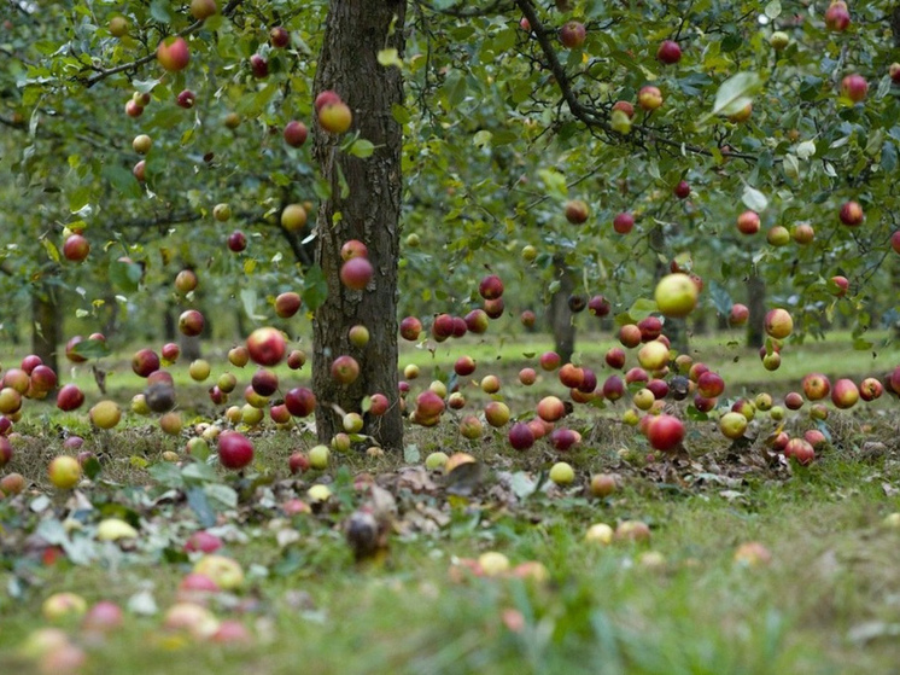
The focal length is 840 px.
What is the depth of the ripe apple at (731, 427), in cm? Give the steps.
Edge pixels: (718, 425), (748, 425)
Physical size ≈ 15.5 cm
Size in pixels = 748 - 718 = 30 px
Depth = focal length · physical size / size in pixels = 840 · 15.5 / 30 = 434.0 cm
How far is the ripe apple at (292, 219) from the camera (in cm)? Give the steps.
Edge pixels: (294, 203), (294, 232)
Physical size ≈ 12.1 cm
Size in pixels = 232 - 203 = 29 px
Depth = focal length · physical size / size in pixels = 840 · 12.1 / 29 = 350.5 cm
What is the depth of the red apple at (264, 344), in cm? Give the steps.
Edge pixels: (246, 347), (287, 347)
Physical size ≈ 16.8 cm
Size in pixels = 287 - 246 = 41 px
Depth = focal length · physical size / size in pixels = 840 · 16.8 / 41 = 344.2 cm
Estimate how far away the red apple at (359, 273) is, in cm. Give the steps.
Edge pixels: (340, 273), (373, 273)
Physical size ≈ 14.0 cm
Size in pixels = 373 - 340 = 33 px
Depth = focal length · physical size / size in pixels = 840 · 14.0 / 33 = 356.4 cm
